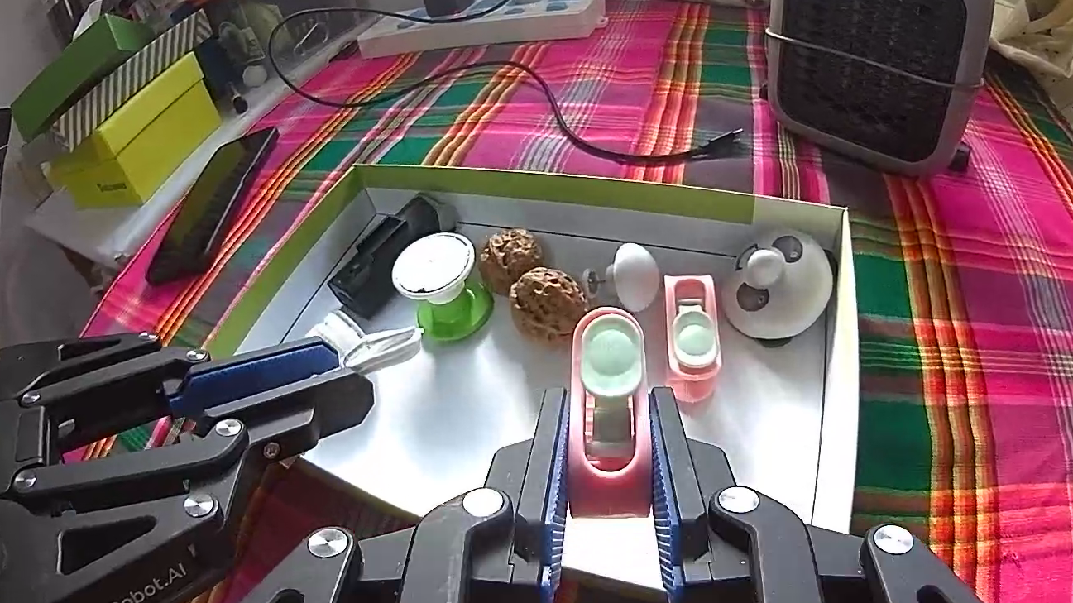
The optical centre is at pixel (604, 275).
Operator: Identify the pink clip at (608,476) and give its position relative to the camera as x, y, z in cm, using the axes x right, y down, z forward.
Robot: (0.1, 4.1, 9.9)
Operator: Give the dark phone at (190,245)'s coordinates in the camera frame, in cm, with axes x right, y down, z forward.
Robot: (-28.4, -2.1, 26.7)
